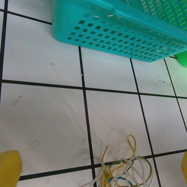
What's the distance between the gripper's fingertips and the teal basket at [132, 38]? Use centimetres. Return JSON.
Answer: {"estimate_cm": 17.6}
